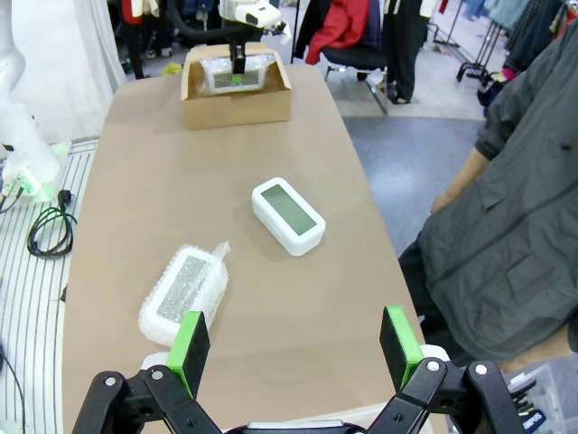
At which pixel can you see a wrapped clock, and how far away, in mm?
[230, 74], 720 mm

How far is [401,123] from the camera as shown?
7.330ft

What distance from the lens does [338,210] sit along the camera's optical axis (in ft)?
2.025

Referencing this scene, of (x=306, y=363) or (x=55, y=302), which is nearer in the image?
(x=306, y=363)

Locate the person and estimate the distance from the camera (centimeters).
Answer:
[506,227], 46.2 centimeters

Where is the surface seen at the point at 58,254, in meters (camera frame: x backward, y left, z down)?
(-0.652, 0.552, 0.071)

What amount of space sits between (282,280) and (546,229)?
1.411 feet

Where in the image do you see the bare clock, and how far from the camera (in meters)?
[287, 214], 0.549 meters

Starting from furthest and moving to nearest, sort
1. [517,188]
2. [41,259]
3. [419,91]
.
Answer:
[419,91]
[41,259]
[517,188]

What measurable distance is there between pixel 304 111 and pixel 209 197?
33.6 cm

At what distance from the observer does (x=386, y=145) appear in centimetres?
208.4

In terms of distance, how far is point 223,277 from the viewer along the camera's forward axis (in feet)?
1.584

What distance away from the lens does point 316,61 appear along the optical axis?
2.146m

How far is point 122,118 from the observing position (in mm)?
738

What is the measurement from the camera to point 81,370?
1.363 feet

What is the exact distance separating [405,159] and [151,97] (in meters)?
1.678

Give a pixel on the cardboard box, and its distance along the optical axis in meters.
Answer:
(237, 108), 0.691 meters

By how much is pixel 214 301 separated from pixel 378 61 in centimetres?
215.4

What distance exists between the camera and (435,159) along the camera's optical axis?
2.058m

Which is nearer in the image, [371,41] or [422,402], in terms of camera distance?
[422,402]

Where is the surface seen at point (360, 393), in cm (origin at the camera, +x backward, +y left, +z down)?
(-43.5, -10.6, 24.8)
